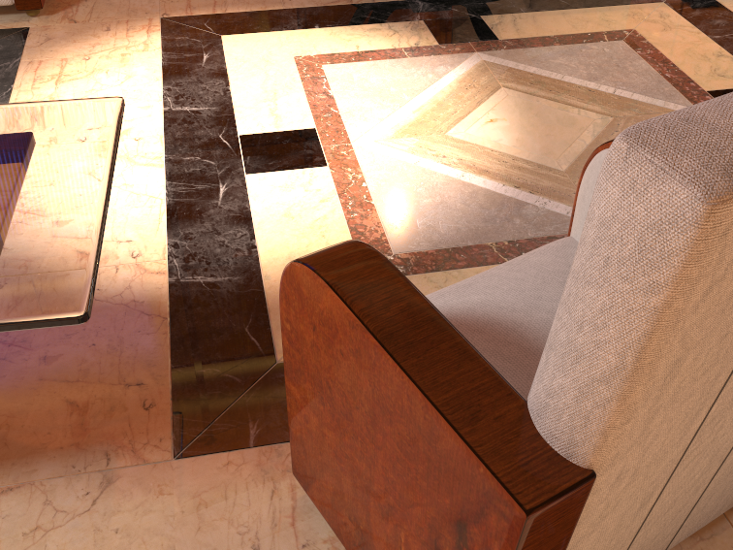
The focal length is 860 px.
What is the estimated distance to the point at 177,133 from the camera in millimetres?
2693

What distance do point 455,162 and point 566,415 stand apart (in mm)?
1713

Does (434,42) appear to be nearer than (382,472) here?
No

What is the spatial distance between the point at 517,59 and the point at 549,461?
2.43 metres

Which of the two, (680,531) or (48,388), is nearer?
(680,531)

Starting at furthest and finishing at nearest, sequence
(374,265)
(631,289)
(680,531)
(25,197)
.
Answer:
1. (25,197)
2. (680,531)
3. (374,265)
4. (631,289)

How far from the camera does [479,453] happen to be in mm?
951

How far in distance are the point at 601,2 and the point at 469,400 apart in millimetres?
3008

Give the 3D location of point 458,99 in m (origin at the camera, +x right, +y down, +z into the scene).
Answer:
(0.31, -0.59, 2.88)

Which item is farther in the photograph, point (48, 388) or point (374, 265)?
point (48, 388)

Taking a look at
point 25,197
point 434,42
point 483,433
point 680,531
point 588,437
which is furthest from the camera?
point 434,42

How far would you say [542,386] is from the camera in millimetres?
949

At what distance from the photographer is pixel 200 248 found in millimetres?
2214

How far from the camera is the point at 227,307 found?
2.03 metres

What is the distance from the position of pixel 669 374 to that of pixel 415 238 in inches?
55.8

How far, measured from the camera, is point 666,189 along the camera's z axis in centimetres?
71

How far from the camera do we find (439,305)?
4.81 ft

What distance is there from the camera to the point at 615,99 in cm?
288

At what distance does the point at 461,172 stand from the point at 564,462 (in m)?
1.65

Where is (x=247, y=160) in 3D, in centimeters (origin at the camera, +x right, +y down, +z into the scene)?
(-35, -34, 256)

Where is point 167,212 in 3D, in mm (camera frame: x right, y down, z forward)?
(-543, -169, 2342)

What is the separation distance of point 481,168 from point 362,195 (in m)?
0.38

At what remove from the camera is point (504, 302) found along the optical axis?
145cm
